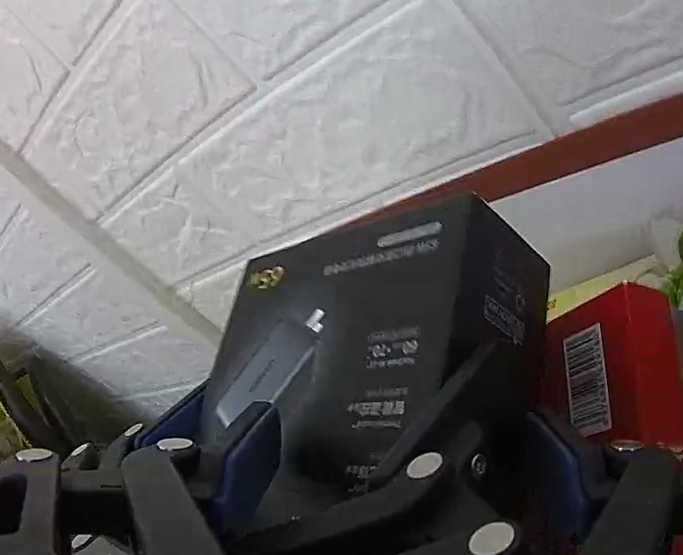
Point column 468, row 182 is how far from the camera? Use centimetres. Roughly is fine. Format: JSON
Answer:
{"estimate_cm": 27}
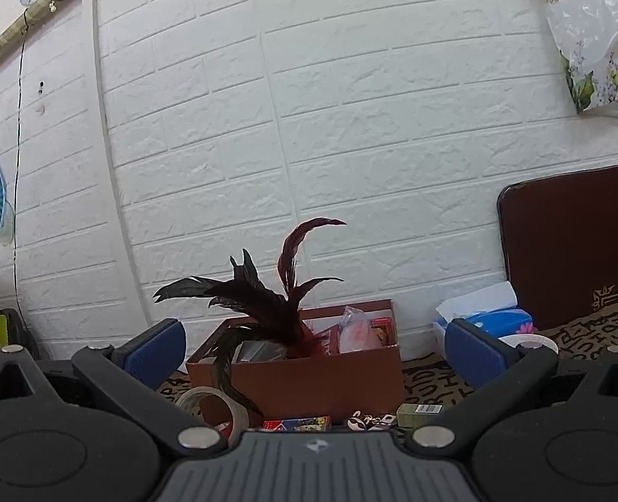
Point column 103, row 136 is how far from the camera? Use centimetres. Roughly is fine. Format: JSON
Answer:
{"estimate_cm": 66}
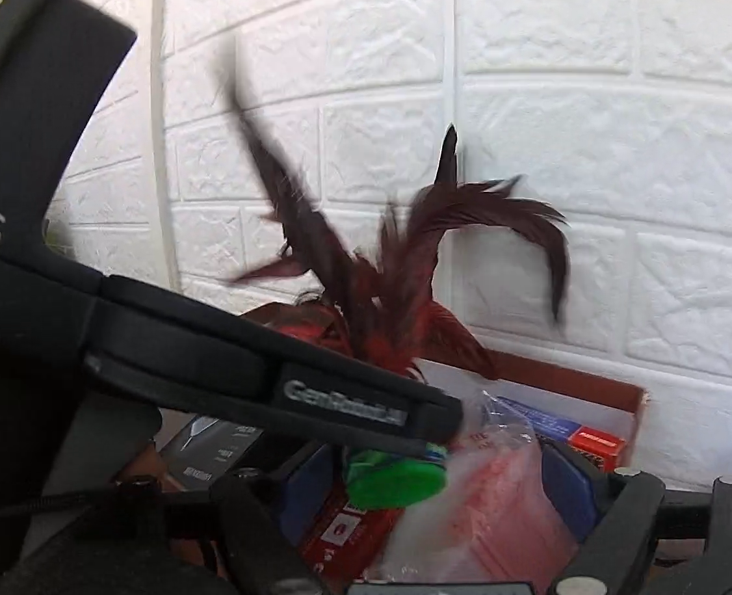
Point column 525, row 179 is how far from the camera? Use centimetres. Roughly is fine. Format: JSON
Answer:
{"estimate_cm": 27}
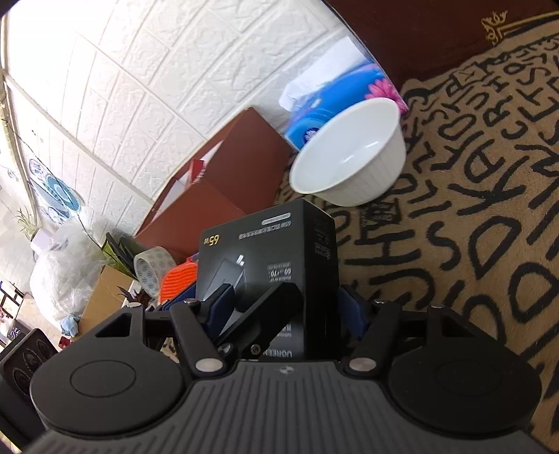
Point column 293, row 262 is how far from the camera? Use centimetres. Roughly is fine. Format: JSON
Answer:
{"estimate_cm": 13}
